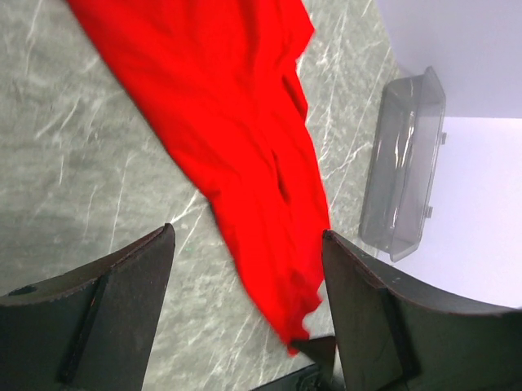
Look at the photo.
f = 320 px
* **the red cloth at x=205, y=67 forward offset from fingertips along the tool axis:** 19.5 cm
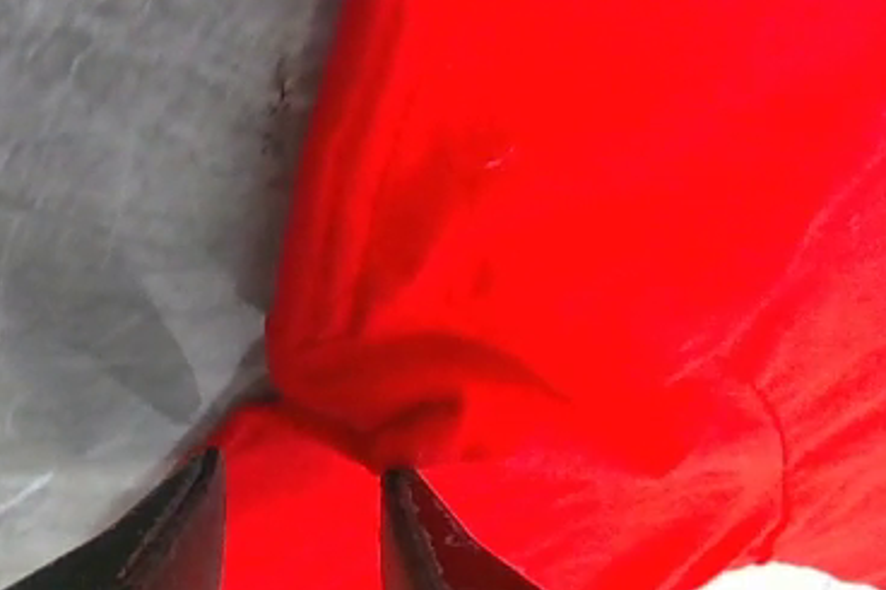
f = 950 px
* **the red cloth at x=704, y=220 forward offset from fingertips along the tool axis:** 3.5 cm
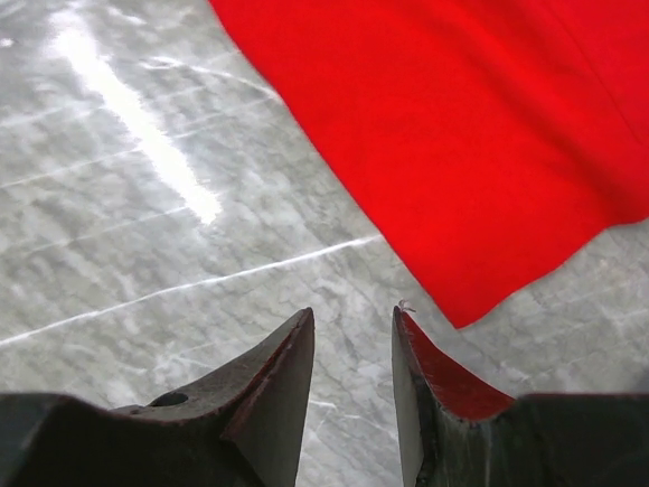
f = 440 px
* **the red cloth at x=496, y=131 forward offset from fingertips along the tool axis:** 10.4 cm
